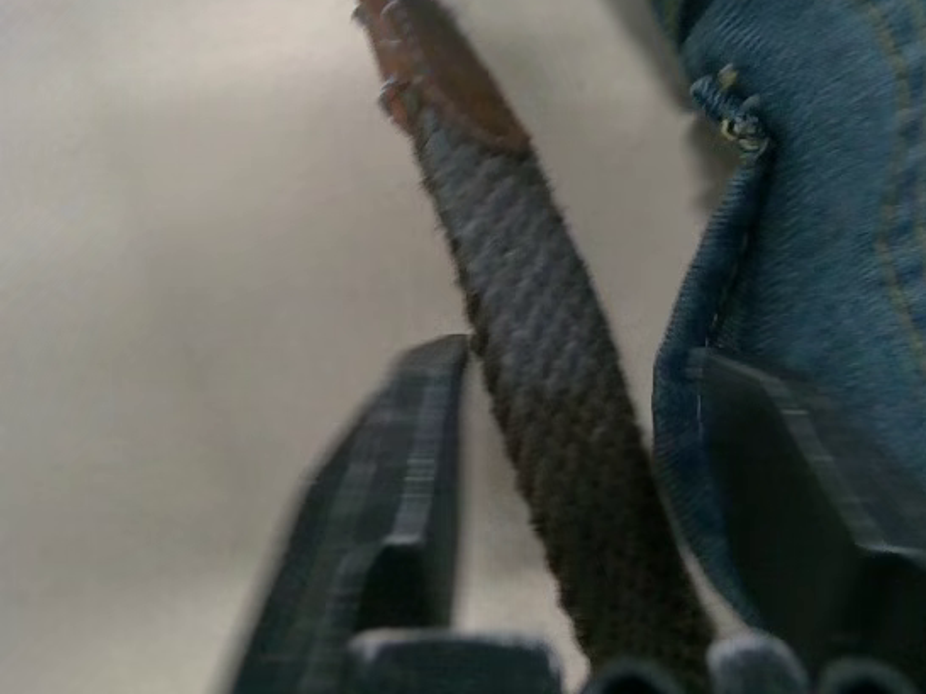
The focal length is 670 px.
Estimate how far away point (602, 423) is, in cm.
8.8
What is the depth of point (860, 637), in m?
0.06
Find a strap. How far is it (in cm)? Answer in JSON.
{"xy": [563, 409], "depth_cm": 8.7}
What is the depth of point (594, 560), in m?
0.08
